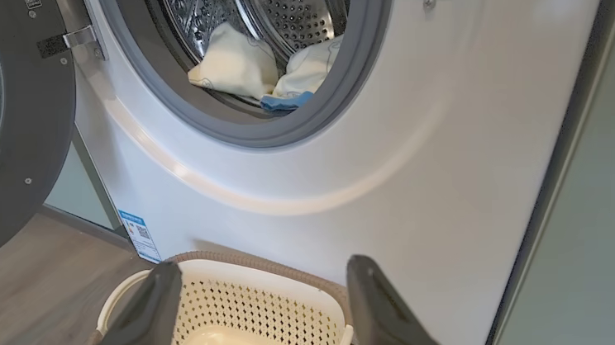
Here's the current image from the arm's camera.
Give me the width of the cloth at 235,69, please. The cloth at 235,69 measures 9.5 cm across.
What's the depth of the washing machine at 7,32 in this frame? The camera is separated from the washing machine at 7,32 by 41.9 cm.
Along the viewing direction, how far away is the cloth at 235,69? The cloth at 235,69 has a depth from the camera of 51.0 cm.
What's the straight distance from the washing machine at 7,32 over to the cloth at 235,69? The estimated distance from the cloth at 235,69 to the washing machine at 7,32 is 25.2 cm.
